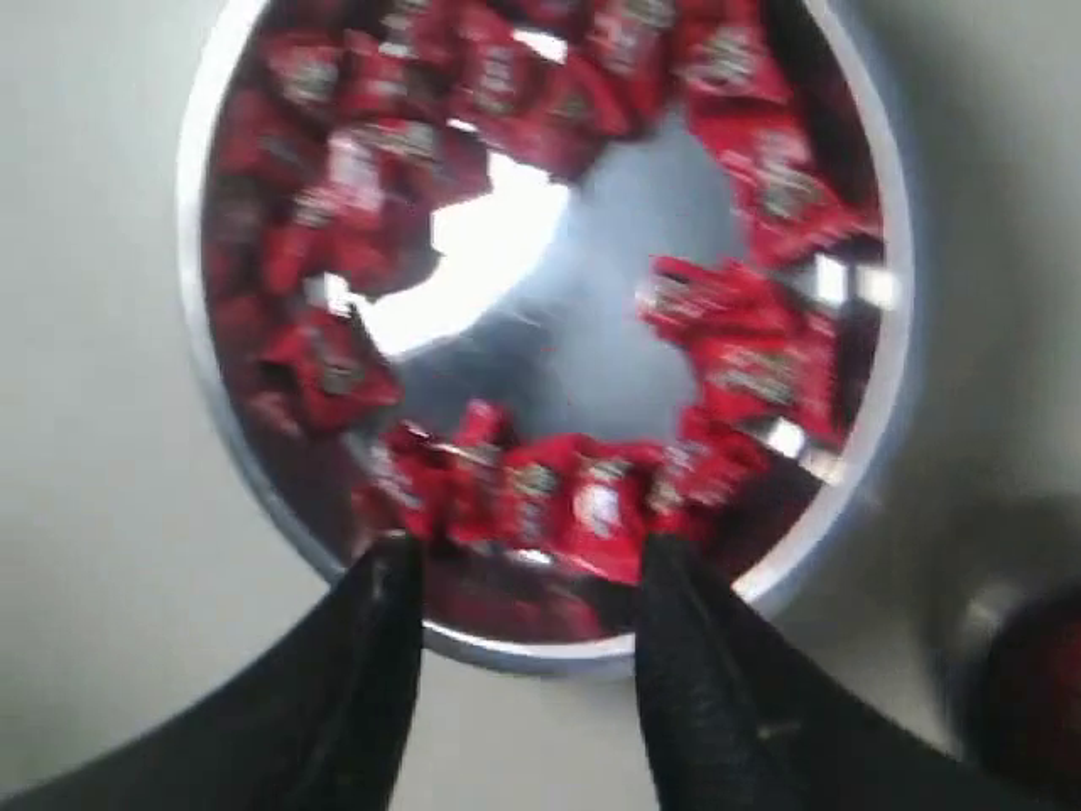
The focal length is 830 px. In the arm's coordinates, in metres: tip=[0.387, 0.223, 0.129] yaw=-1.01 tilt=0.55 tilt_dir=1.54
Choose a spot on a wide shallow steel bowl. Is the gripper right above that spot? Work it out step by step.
Wide shallow steel bowl: pixel (524, 321)
Going straight down, the gripper lands at: (733, 463)
Error right in the picture ~ -0.073 m
Error up in the picture ~ 0.039 m
Picture right, in the arm's axes = (cos(yaw), sin(yaw)) = (cos(-1.01), sin(-1.01)) = (0.532, -0.847)
Picture up, in the arm's axes = (-sin(yaw), cos(yaw)) = (0.847, 0.532)
Move = error right * picture right + error up * picture up = -0.073 * (0.532, -0.847) + 0.039 * (0.847, 0.532) = (-0.006, 0.083) m
Goal = tip + move = (0.387, 0.223) + (-0.006, 0.083) = (0.381, 0.306) m
Length of the move = sqrt((-0.006)**2 + 0.083**2) = 0.083 m
Lined up (within 0.02 m)? 0.083 >= 0.02, so no
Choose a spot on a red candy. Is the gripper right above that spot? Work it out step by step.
Red candy: pixel (343, 381)
Going straight down, the gripper lands at: (733, 463)
Error right in the picture ~ -0.134 m
Error up in the picture ~ 0.017 m
Picture right, in the arm's axes = (cos(yaw), sin(yaw)) = (cos(-1.01), sin(-1.01)) = (0.532, -0.847)
Picture up, in the arm's axes = (-sin(yaw), cos(yaw)) = (0.847, 0.532)
Move = error right * picture right + error up * picture up = -0.134 * (0.532, -0.847) + 0.017 * (0.847, 0.532) = (-0.057, 0.123) m
Goal = tip + move = (0.387, 0.223) + (-0.057, 0.123) = (0.330, 0.346) m
Length of the move = sqrt((-0.057)**2 + 0.123**2) = 0.136 m
Lined up (within 0.02 m)? 0.136 >= 0.02, so no
